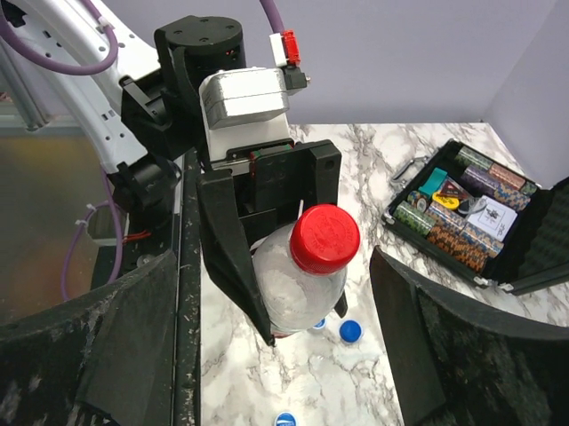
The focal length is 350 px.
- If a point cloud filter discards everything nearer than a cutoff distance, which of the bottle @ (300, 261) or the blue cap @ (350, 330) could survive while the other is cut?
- the blue cap
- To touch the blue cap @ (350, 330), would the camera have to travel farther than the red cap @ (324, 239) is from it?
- yes
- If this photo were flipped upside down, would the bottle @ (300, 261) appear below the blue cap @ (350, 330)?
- yes
